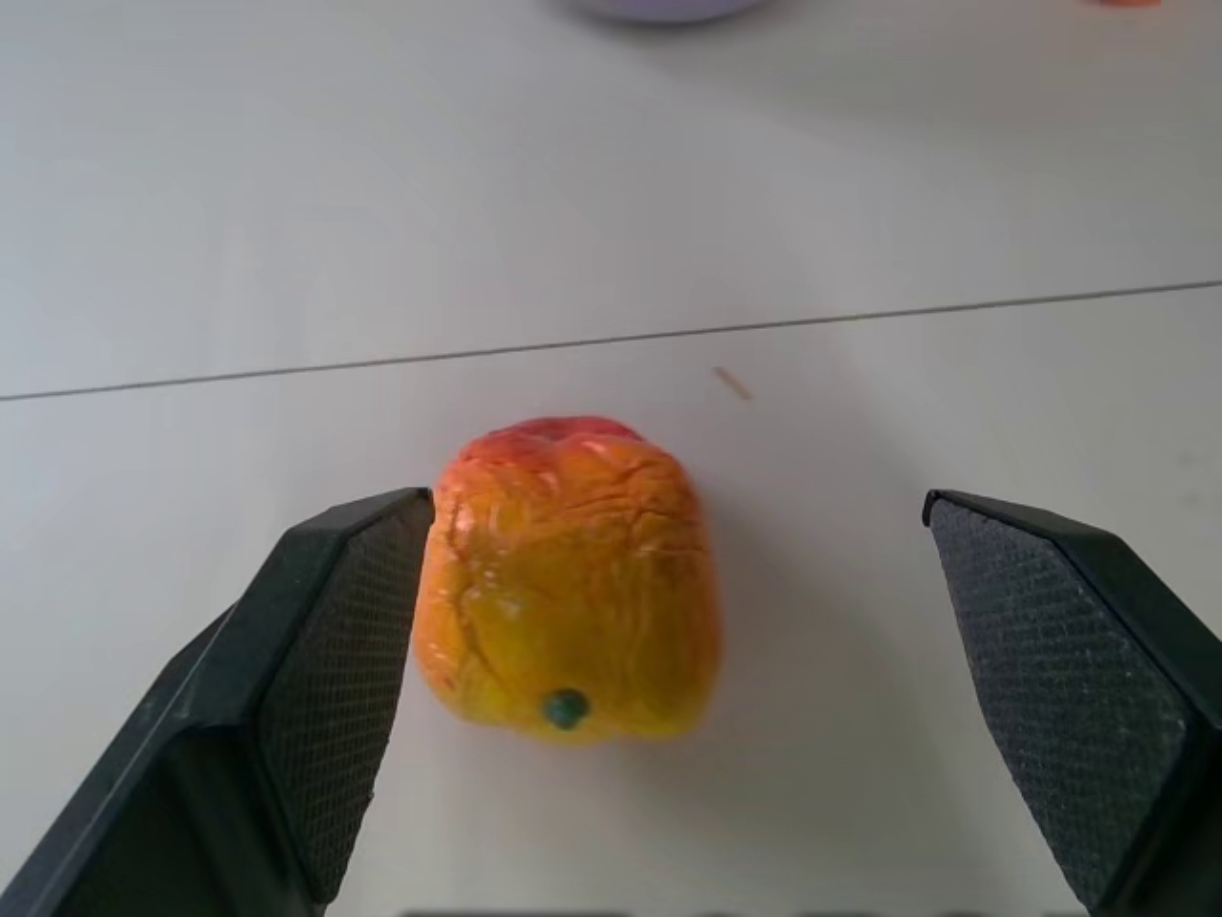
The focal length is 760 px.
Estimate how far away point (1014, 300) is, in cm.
18.6
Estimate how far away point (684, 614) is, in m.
0.12
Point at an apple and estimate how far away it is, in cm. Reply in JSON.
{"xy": [568, 579], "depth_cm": 11.5}
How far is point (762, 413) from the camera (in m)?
0.17
